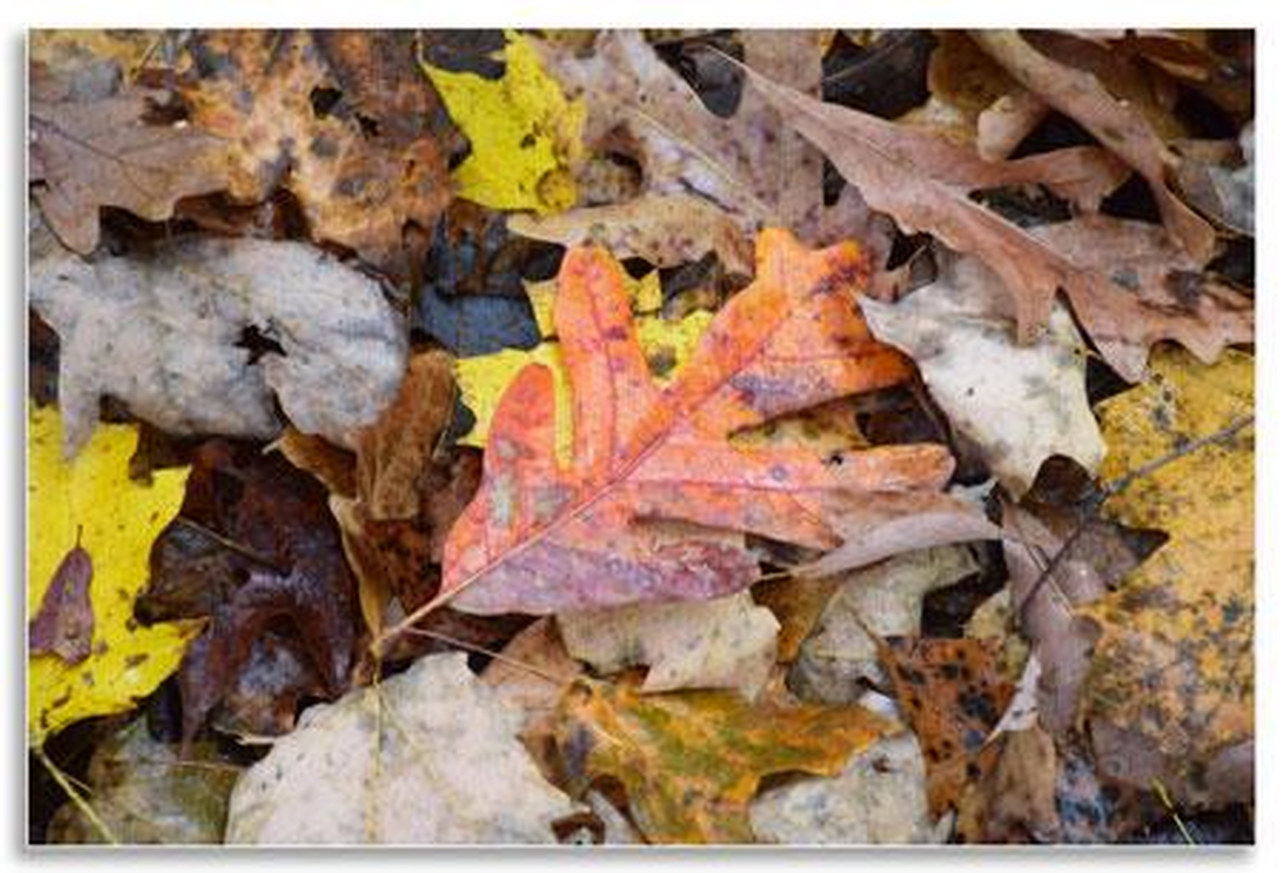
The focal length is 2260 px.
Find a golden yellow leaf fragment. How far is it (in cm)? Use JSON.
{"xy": [1193, 572], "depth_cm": 69.1}
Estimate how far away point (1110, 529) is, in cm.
69.6
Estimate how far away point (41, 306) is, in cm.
68.2
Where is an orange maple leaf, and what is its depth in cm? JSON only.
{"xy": [679, 443], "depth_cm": 68.6}
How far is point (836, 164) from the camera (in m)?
0.709
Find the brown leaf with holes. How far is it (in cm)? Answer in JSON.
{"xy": [329, 132], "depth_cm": 70.4}
